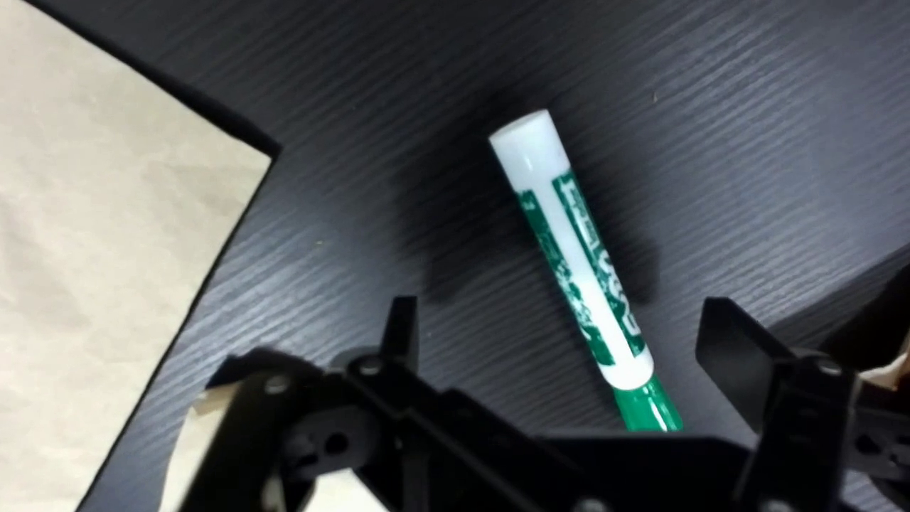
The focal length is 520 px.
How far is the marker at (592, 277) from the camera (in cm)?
15.8
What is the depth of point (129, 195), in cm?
16.1
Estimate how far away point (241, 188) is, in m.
0.161
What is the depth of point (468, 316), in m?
0.178
